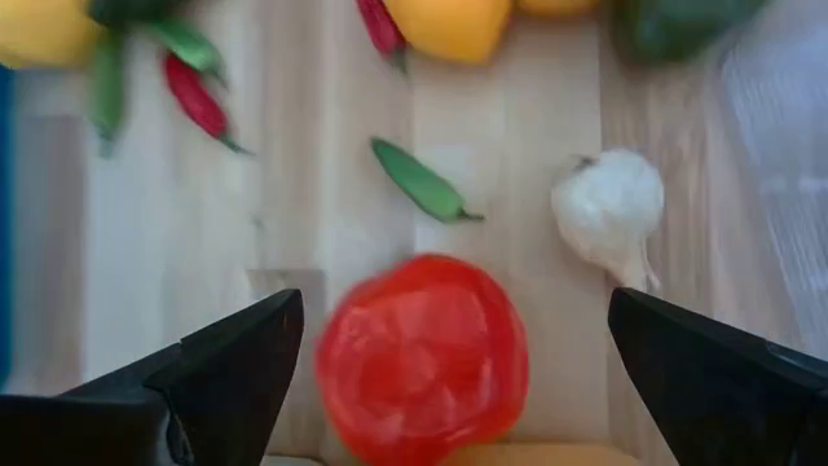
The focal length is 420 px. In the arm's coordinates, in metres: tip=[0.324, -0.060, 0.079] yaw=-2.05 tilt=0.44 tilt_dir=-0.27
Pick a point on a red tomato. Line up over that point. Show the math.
Red tomato: pixel (423, 357)
Where the gripper would land: (457, 300)
Offset right in the image ≈ -0.012 m
Offset up in the image ≈ -0.020 m
Image right, in the arm's axes = (cos(yaw), sin(yaw)) = (cos(-2.05), sin(-2.05)) = (-0.461, -0.887)
Image up, in the arm's axes = (-sin(yaw), cos(yaw)) = (0.887, -0.461)
Move = offset right × image right + offset up × image up = -0.012 × (-0.461, -0.887) + (-0.020) × (0.887, -0.461) = (-0.012, 0.020) m
Goal = tip + move = (0.324, -0.060) + (-0.012, 0.020) = (0.312, -0.040) m
Length of the move = √((-0.012)² + 0.020²) = 0.023 m
Lined up before moving (within 0.02 m)? 0.023 ≥ 0.02, so no
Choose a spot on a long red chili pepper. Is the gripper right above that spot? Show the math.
Long red chili pepper: pixel (199, 105)
Where the gripper would land: (457, 300)
Offset right in the image ≈ -0.125 m
Offset up in the image ≈ 0.092 m
Image right, in the arm's axes = (cos(yaw), sin(yaw)) = (cos(-2.05), sin(-2.05)) = (-0.461, -0.887)
Image up, in the arm's axes = (-sin(yaw), cos(yaw)) = (0.887, -0.461)
Move = offset right × image right + offset up × image up = -0.125 × (-0.461, -0.887) + 0.092 × (0.887, -0.461) = (0.139, 0.068) m
Goal = tip + move = (0.324, -0.060) + (0.139, 0.068) = (0.463, 0.008) m
Length of the move = √(0.139² + 0.068²) = 0.155 m
Lined up (within 0.02 m)? 0.155 ≥ 0.02, so no
